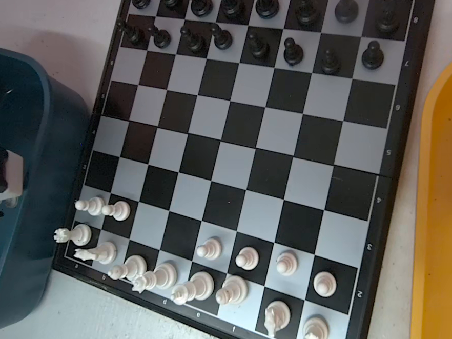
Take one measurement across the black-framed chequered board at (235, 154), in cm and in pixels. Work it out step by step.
Physical size ≈ 27.6 cm
Endpoints: (90, 125), (395, 187)
Size in the image = sqrt((395 - 90)^2 + (187 - 125)^2) = 311 px
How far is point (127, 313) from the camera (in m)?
0.313
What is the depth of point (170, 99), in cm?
31.0
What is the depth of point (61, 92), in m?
0.310
